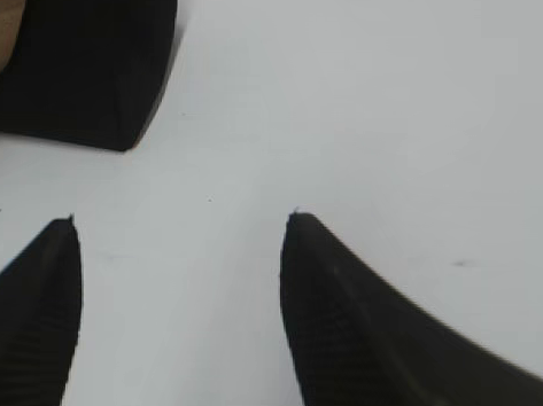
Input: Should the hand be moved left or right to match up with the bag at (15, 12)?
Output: left
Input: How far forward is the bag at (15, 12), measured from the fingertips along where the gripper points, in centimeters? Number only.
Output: 25.5
